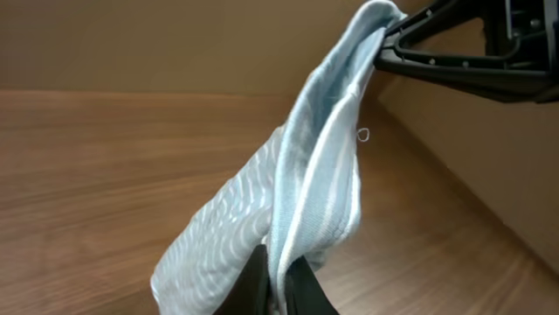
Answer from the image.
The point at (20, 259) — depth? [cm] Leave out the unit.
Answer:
30.6
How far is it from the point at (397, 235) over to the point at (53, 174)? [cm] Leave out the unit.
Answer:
58.6
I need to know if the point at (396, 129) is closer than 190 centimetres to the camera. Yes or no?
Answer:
yes
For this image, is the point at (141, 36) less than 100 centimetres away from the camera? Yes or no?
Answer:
yes
